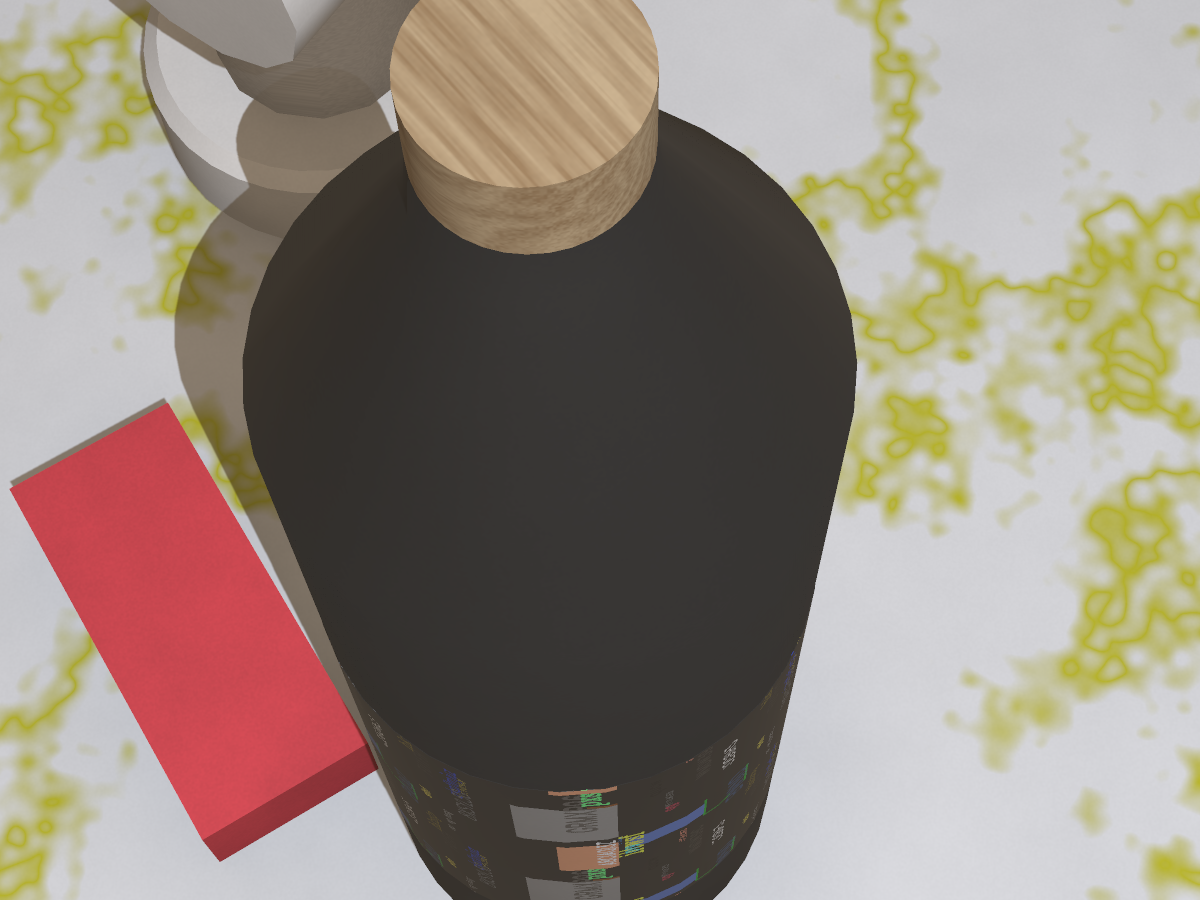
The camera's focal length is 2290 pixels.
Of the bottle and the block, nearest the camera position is the bottle.
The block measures 42mm across.
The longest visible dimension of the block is 102mm.
